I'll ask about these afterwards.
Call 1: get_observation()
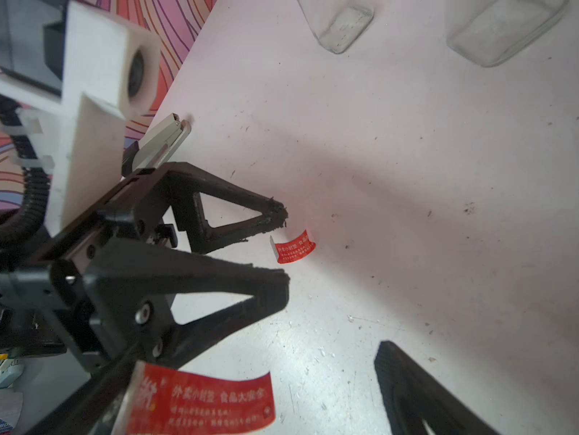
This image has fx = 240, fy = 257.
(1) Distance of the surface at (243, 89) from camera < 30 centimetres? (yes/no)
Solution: no
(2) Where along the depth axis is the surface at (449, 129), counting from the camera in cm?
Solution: approx. 21.3 centimetres
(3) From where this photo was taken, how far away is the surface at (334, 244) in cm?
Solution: approx. 23.3 centimetres
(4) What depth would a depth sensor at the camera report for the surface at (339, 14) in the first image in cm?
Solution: approx. 31.0 centimetres
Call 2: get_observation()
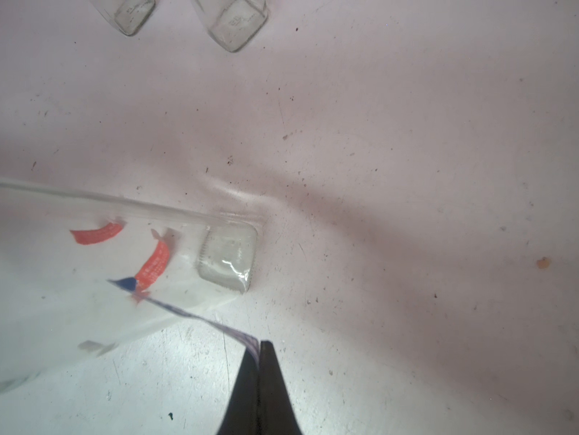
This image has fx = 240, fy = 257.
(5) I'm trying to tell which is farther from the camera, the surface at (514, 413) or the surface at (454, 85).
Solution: the surface at (454, 85)
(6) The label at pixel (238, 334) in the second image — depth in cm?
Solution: approx. 18.8 centimetres
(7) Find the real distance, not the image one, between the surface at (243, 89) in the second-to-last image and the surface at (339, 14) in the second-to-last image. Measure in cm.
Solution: approx. 15.5 centimetres
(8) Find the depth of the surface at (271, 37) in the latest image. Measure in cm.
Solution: approx. 24.0 centimetres
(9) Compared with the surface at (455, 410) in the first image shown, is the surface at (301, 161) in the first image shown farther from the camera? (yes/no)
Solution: yes
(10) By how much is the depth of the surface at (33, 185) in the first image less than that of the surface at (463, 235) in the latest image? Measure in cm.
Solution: 8.5 centimetres
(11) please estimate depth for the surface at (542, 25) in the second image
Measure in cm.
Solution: approx. 20.4 centimetres
